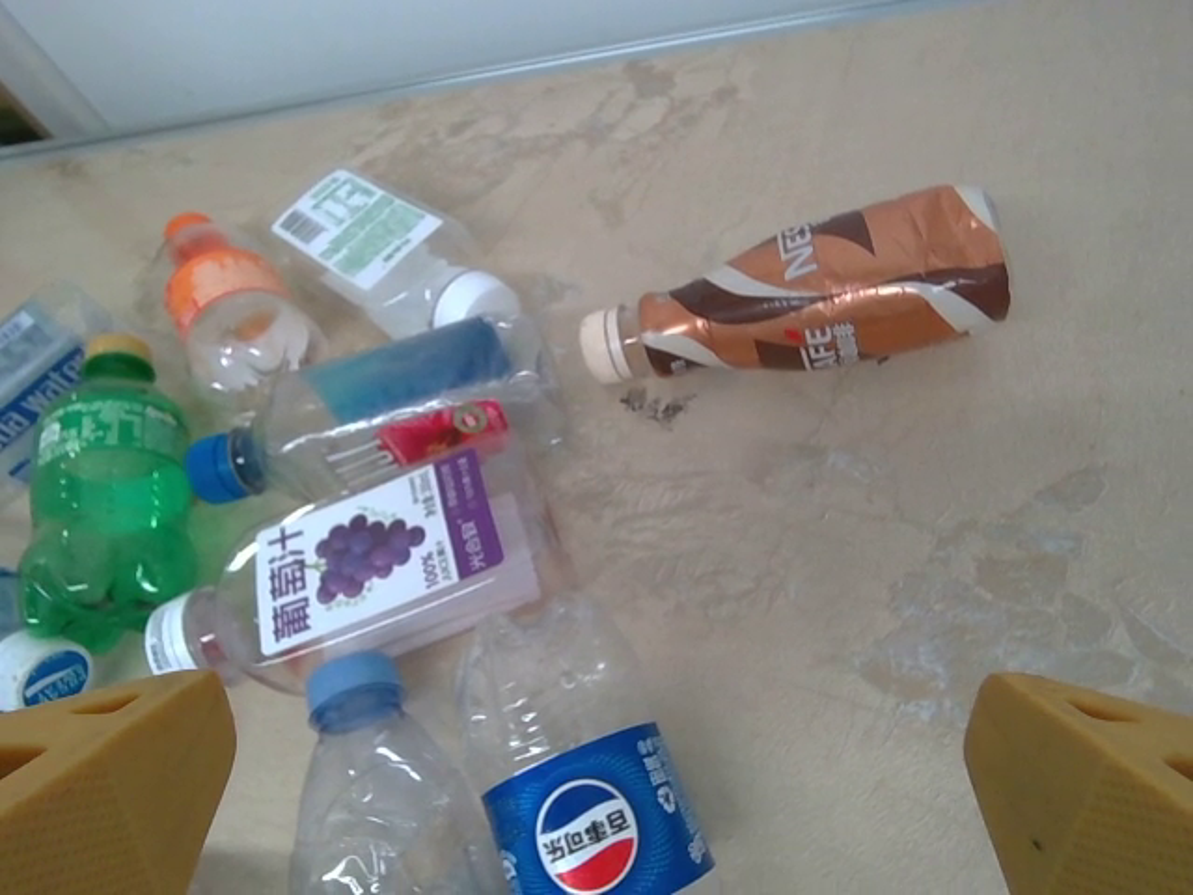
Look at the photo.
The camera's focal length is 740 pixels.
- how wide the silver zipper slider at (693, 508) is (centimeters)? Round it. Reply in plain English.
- No silver zipper slider in view, so I can't say.
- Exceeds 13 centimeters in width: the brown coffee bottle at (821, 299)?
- no
